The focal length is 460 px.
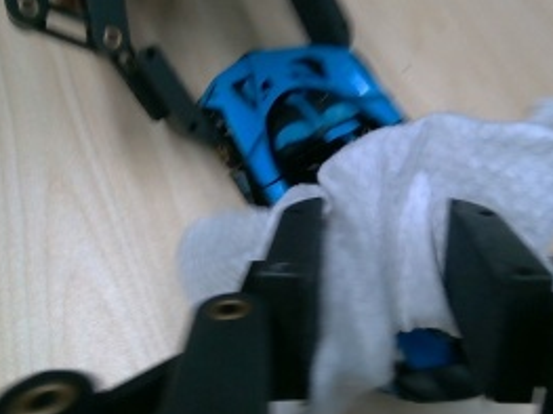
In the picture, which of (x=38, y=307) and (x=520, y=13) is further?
(x=520, y=13)

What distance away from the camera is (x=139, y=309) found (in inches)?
6.20

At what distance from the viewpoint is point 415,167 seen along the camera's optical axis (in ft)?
0.328

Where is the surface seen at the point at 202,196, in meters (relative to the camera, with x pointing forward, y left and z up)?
(0.177, 0.027, 0.004)

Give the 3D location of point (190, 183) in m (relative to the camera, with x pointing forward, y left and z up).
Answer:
(0.180, 0.032, 0.009)

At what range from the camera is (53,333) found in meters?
0.154

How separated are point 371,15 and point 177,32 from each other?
0.095 metres

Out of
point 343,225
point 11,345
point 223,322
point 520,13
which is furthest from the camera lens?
point 520,13

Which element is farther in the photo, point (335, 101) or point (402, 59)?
point (402, 59)

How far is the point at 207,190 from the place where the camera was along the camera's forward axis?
17.9cm

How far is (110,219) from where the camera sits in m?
0.172

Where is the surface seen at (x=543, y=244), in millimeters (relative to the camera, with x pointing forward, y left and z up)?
(100, -63, -9)

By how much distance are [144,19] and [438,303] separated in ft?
0.627

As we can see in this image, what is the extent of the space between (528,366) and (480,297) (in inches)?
0.50

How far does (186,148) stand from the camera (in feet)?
0.614

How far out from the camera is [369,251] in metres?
0.094

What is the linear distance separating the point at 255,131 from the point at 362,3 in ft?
0.383

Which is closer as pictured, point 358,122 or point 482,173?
point 482,173

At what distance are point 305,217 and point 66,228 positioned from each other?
11.0cm

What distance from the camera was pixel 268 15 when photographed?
224 millimetres

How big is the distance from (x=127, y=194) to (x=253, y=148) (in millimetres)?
52

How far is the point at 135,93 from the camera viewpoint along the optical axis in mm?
163

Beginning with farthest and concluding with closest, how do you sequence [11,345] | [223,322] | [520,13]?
[520,13]
[11,345]
[223,322]
